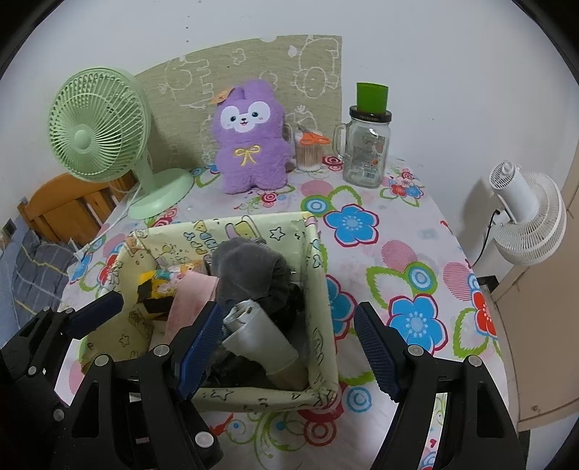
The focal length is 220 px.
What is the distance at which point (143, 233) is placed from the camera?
199mm

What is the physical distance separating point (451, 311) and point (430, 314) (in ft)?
0.108

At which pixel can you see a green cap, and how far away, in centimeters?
[371,98], 27.0 centimeters

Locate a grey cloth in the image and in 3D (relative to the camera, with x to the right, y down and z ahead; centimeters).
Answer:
[250, 268], at (-2.7, 1.5, 16.1)

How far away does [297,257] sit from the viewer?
22.7 cm

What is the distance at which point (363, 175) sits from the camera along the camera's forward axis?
36.0 cm

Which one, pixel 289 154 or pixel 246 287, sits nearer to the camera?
pixel 246 287

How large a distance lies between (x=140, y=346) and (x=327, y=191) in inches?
14.30

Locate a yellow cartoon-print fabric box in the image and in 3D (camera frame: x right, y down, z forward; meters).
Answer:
[315,260], at (0.020, 0.009, 0.159)

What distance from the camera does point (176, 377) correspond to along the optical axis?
0.063 metres

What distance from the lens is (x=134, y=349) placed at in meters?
0.167

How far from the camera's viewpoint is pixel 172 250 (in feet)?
0.705

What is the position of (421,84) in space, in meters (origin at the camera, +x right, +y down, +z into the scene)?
(0.291, -0.356, 0.322)

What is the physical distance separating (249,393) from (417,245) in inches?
11.33

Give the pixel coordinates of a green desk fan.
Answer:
(101, 130)

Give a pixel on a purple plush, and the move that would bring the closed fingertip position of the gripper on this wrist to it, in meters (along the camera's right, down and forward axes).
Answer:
[250,141], offset (-0.065, -0.217, 0.215)

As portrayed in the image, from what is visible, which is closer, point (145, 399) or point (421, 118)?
point (145, 399)

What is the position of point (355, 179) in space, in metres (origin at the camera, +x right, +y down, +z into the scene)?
(0.121, -0.123, 0.375)

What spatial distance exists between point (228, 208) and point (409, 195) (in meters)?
0.330

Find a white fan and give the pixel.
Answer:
(525, 217)

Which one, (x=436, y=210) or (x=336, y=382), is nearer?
(x=336, y=382)

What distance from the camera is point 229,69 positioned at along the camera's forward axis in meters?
0.332

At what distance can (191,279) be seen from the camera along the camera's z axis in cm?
17.3
